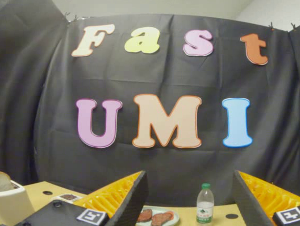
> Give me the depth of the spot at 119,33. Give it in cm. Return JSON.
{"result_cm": 106.4}
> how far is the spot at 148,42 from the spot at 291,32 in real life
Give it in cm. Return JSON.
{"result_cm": 108.7}
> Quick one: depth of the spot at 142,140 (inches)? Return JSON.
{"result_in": 35.3}
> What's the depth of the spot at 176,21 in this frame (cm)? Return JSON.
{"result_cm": 103.0}
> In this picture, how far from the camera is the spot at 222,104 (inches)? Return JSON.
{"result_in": 34.3}
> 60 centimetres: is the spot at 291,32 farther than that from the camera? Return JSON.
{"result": true}
